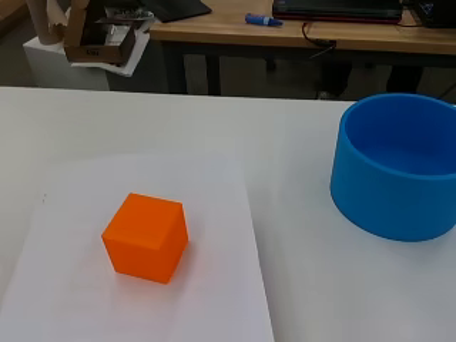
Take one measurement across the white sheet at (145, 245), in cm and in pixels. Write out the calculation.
Real span ≈ 21.7 cm
Opposite edges: (24, 245), (255, 245)
Span in the image = 255 - 24 = 231 px
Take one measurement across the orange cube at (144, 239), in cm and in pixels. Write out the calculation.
Real span ≈ 6.9 cm
Opposite edges: (136, 275), (155, 196)
Span in the image = √((155 - 136)² + (275 - 196)²) = 81 px
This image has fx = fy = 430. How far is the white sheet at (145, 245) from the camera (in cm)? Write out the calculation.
Depth = focal length · real span / span in the image = 430 · 21.7 / 231 = 40.4 cm
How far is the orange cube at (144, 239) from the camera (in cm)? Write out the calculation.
Depth = focal length · real span / span in the image = 430 · 6.9 / 81 = 36.6 cm
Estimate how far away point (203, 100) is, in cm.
76.0
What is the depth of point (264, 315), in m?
0.351
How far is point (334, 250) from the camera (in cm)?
51.5
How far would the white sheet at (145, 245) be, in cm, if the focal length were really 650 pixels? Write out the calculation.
Depth = focal length · real span / span in the image = 650 · 21.7 / 231 = 61.1 cm
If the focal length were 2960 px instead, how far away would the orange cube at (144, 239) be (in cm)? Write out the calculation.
Depth = focal length · real span / span in the image = 2960 · 6.9 / 81 = 252.1 cm
